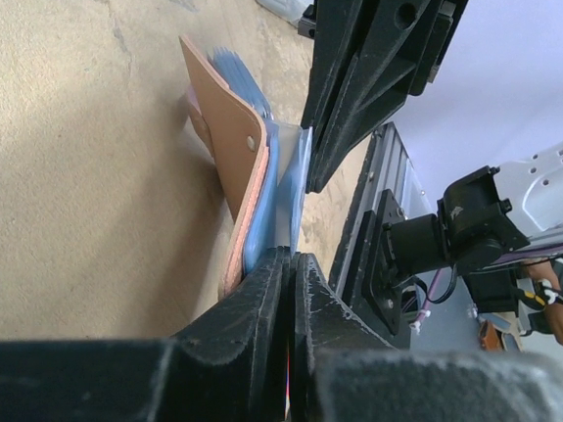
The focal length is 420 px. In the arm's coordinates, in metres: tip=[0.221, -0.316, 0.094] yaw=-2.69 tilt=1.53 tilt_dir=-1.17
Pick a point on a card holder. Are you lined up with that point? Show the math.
Card holder: at (230, 137)
Spot straight below the gripper: (130, 312)
Offset right in the image ≈ -0.015 m (as if seen from straight overhead; perspective puts the point's pixel right of the landing spot)
Offset up in the image ≈ 0.061 m
Image right, in the arm's axes = (cos(yaw), sin(yaw)) = (cos(-2.69), sin(-2.69)) = (-0.900, -0.436)
Image up, in the arm's axes = (-sin(yaw), cos(yaw)) = (0.436, -0.900)
Move = offset right × image right + offset up × image up = -0.015 × (-0.900, -0.436) + 0.061 × (0.436, -0.900) = (0.040, -0.048) m
New position = tip + move = (0.221, -0.316) + (0.040, -0.048) = (0.261, -0.364) m
Length of the move = √(0.040² + (-0.048)²) = 0.062 m
Lined up (within 0.02 m)? 0.062 ≥ 0.02, so no
